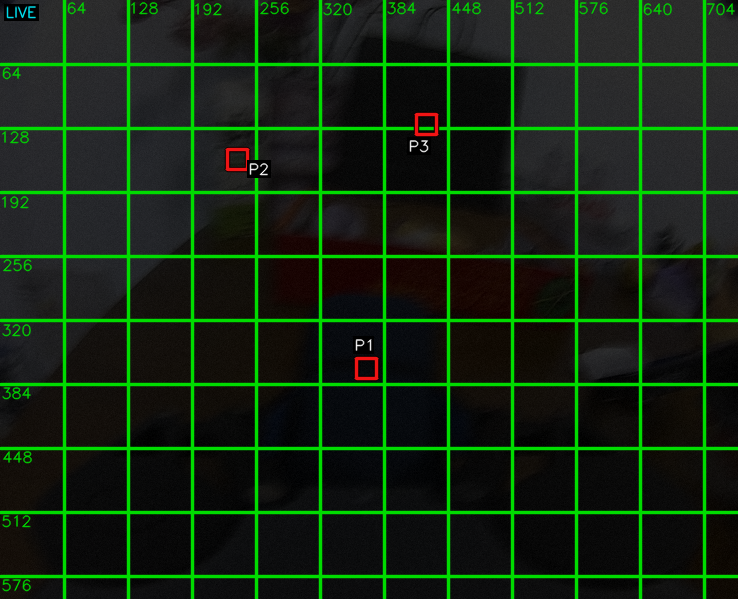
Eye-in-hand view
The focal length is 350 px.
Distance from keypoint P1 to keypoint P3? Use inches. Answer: 17.2
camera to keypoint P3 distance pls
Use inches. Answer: 17.7
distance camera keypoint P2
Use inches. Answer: 16.5
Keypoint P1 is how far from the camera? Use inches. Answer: 5.5
